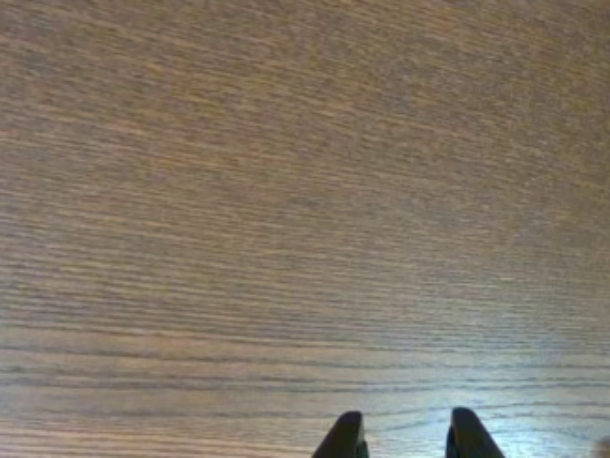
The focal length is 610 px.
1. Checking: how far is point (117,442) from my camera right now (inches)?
8.7 inches
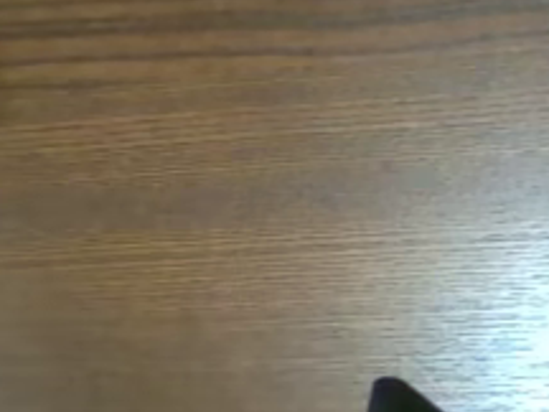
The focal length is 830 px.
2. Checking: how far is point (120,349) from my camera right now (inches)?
12.7 inches
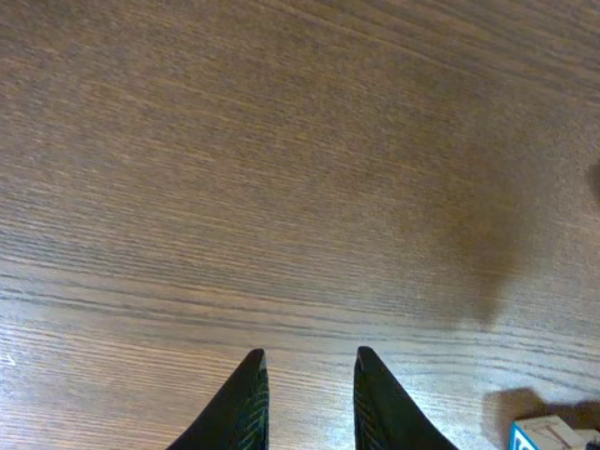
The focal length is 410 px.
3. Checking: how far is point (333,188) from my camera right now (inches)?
8.2 inches
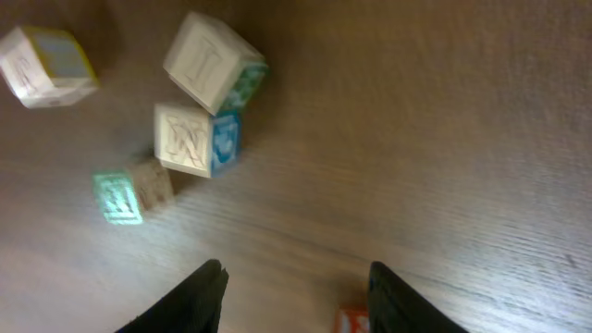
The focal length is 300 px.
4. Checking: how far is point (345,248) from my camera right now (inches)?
6.8 inches
